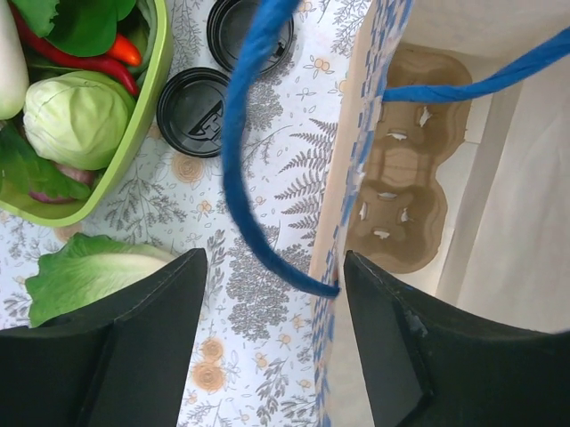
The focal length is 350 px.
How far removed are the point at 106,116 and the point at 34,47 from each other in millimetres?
107

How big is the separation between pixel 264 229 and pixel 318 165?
9.9 cm

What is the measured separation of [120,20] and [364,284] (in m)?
0.364

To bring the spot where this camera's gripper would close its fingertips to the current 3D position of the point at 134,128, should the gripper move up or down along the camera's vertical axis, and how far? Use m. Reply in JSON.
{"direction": "up", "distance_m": 0.101}

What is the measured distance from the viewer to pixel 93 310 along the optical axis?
8.1cm

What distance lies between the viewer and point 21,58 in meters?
0.302

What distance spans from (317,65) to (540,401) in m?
0.379

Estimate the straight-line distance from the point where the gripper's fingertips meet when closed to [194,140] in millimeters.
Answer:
264

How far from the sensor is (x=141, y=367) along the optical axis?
0.270 ft

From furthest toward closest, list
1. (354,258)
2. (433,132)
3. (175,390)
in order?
(433,132)
(354,258)
(175,390)

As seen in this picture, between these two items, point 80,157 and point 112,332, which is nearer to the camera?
point 112,332

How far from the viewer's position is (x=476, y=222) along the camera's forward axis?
14.78 inches

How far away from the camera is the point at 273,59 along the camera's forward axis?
0.375 m

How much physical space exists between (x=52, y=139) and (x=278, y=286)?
0.280 m

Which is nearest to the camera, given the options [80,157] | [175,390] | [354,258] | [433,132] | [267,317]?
[175,390]

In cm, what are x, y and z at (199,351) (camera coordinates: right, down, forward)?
(-10.3, 17.8, 45.9)

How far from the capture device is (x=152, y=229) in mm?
431

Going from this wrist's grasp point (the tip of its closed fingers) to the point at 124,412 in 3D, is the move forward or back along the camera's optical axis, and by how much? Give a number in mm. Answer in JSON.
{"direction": "back", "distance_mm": 74}

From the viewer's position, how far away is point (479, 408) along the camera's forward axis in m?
0.056

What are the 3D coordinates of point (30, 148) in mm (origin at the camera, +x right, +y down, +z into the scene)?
(-232, -64, 324)

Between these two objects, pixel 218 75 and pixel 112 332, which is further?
pixel 218 75

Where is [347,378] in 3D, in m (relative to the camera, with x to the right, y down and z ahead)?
(0.087, 0.202, 0.434)

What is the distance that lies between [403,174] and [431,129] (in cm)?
5.1

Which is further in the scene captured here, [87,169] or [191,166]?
[191,166]

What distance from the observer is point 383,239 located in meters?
0.384

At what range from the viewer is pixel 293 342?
1.450 feet

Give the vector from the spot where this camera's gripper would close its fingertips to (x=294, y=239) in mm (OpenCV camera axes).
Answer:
(21, 9, 266)
